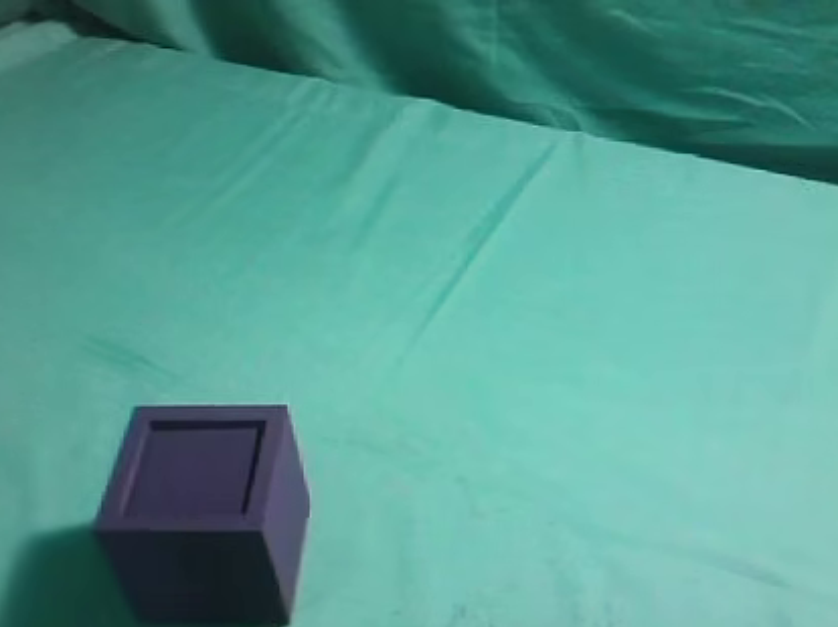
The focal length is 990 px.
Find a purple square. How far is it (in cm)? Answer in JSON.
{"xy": [199, 526], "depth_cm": 44.5}
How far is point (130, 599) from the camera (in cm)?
49.1
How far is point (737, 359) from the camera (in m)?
0.606
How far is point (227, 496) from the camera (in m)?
0.463
